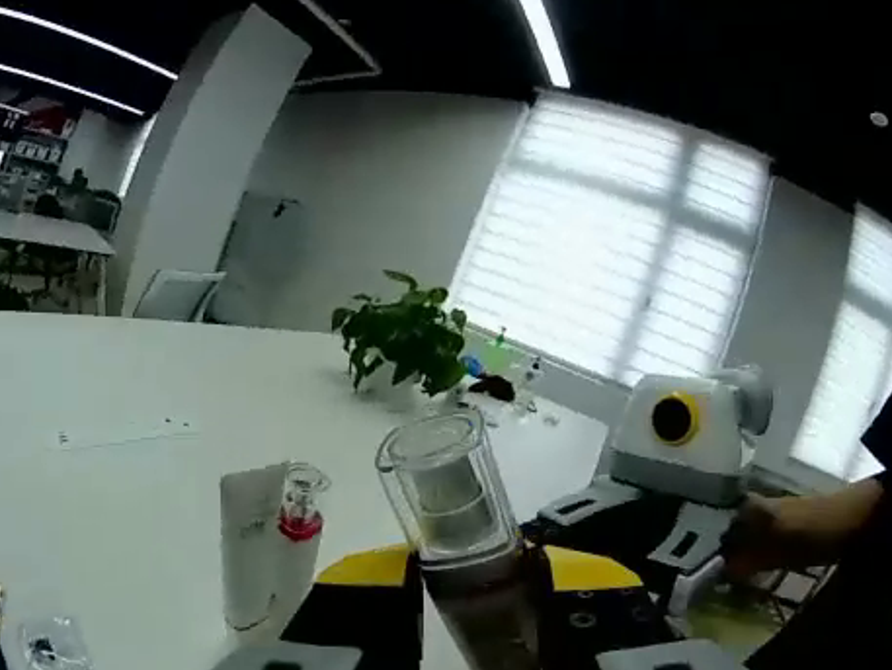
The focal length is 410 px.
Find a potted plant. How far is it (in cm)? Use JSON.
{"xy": [406, 335], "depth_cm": 102.2}
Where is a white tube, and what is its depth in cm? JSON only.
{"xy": [250, 549], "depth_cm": 24.3}
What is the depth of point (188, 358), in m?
0.807
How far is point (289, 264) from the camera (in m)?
3.066
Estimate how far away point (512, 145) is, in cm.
260.9
